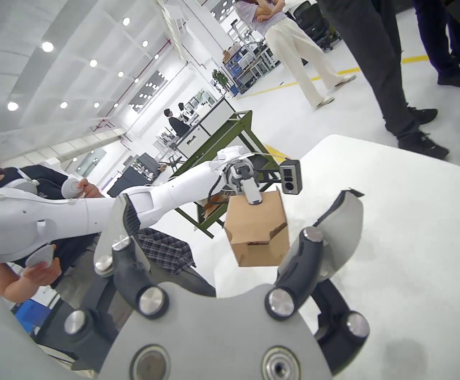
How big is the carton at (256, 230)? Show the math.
Actual span ~ 8.1 cm
Edge pixels: (226, 235), (287, 226)
Apparent span = sqrt((287 - 226)**2 + (235 - 226)**2) = 62 px
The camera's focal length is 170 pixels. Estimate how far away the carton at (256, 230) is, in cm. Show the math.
Distance = focal length * actual span / apparent span = 170 * 8.1 / 62 = 22.2 cm
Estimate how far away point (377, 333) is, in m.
0.22
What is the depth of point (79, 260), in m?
0.51
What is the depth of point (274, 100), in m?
3.10
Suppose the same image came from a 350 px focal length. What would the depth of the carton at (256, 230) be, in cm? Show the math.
Distance = focal length * actual span / apparent span = 350 * 8.1 / 62 = 45.7 cm
